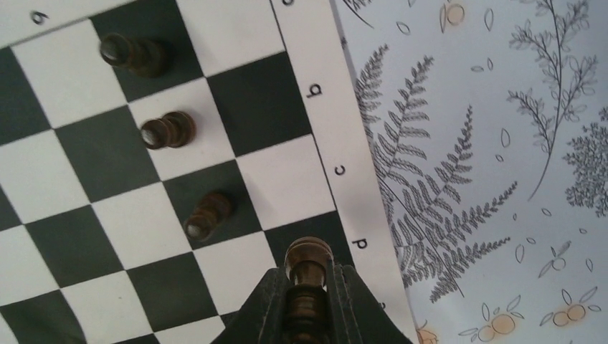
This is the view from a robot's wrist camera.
pixel (133,248) depth value: 5.9 in.
distance from pixel (568,17) to pixel (267,292): 6.3 in.
distance from camera to pixel (267,292): 2.9 in.
